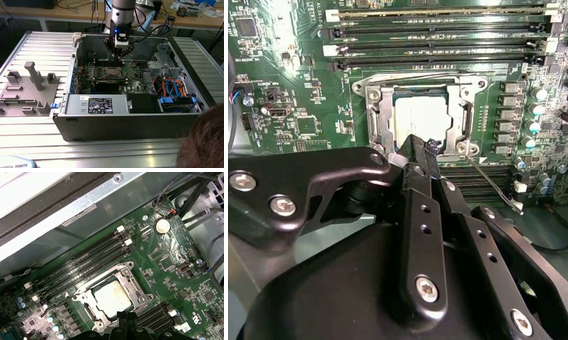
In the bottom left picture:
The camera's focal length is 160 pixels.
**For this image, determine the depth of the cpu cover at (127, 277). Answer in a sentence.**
The camera is separated from the cpu cover at (127, 277) by 23.0 cm.

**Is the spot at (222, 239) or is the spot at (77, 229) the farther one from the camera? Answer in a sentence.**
Measured from the camera, the farther of the spot at (222, 239) and the spot at (77, 229) is the spot at (222, 239).

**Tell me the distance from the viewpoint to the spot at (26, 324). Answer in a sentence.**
The spot at (26, 324) is at a depth of 24.0 cm.

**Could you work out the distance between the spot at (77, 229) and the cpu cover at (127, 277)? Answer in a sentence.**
From the spot at (77, 229) to the cpu cover at (127, 277) it is 10.5 cm.

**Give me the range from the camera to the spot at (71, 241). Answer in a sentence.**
From the viewpoint of this photo, the spot at (71, 241) is 19.0 cm away.

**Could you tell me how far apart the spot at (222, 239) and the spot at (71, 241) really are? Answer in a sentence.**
The spot at (71, 241) lies at a distance from the spot at (222, 239) of about 22.3 cm.

